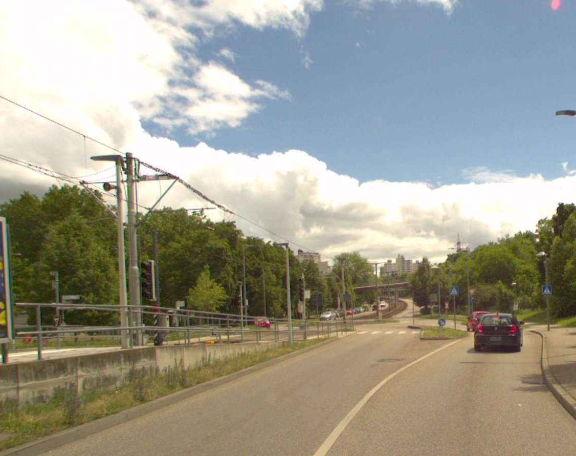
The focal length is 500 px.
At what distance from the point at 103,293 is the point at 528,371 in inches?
1337

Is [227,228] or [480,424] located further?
[227,228]

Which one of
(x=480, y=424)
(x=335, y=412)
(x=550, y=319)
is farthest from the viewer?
(x=550, y=319)

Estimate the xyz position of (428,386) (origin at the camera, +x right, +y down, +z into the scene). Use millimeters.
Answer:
(2830, 3157, 9535)

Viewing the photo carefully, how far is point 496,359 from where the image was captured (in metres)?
13.8

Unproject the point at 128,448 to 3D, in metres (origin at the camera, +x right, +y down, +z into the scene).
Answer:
(-1.85, 2.62, 6.32)

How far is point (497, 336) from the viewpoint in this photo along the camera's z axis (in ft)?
51.2

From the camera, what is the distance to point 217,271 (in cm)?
6908

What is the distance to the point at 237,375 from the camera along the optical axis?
12.2 m

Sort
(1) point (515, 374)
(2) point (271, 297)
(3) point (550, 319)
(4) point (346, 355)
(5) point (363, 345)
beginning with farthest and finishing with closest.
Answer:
(2) point (271, 297) > (3) point (550, 319) > (5) point (363, 345) > (4) point (346, 355) > (1) point (515, 374)

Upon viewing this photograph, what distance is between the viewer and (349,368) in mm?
13303

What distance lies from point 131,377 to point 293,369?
180 inches

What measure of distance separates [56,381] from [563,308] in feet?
131

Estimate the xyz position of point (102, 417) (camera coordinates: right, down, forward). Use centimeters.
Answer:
(-256, 270, 769)

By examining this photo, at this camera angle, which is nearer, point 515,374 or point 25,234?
point 515,374

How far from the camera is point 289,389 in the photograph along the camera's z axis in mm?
10235

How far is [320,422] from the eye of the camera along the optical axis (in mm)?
6781

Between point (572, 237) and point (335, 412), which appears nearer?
point (335, 412)

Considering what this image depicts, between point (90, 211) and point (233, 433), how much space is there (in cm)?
8567

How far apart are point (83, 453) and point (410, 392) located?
5247mm

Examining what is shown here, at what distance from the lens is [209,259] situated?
224ft

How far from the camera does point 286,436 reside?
615cm

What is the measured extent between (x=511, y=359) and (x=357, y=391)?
280 inches
